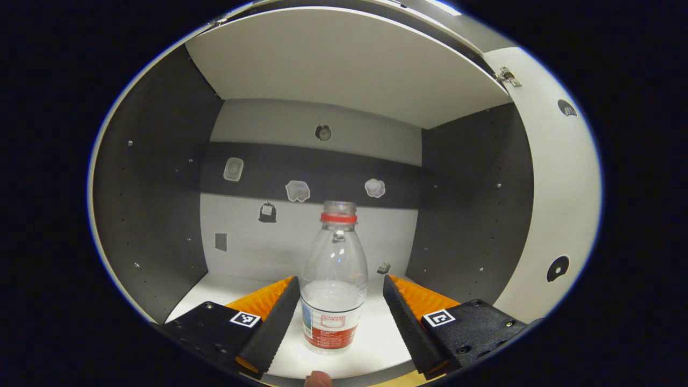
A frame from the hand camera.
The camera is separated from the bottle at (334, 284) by 4.6 in.
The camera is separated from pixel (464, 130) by 10.2 in.
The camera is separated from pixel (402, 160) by 14.8 in.
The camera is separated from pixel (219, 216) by 11.0 in.
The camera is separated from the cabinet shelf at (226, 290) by 9.3 in.
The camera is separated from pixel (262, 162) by 11.6 in.
